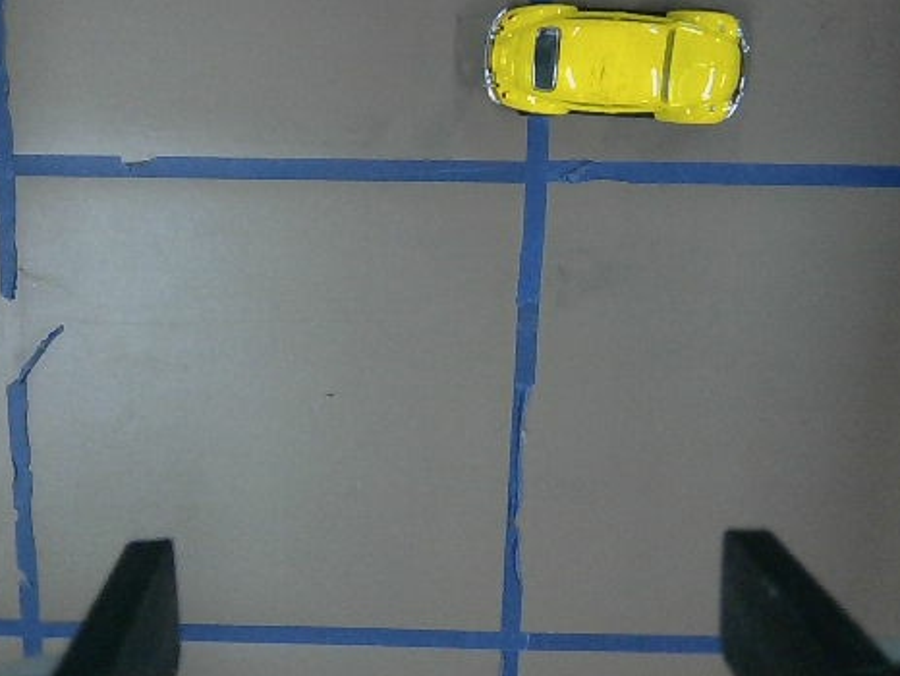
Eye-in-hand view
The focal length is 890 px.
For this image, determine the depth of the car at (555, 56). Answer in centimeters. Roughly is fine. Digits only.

37

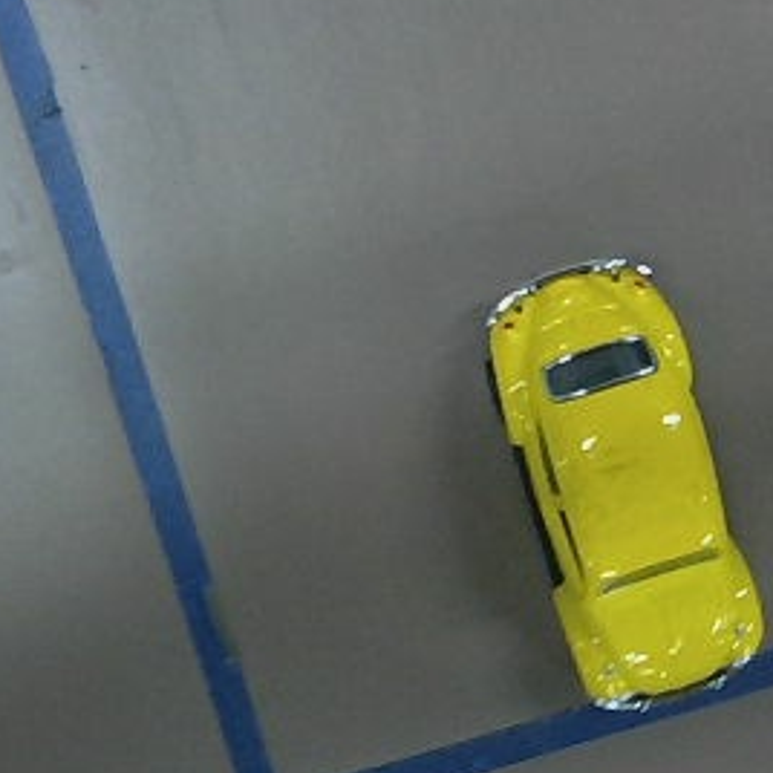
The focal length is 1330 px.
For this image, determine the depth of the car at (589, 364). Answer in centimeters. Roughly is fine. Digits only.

31

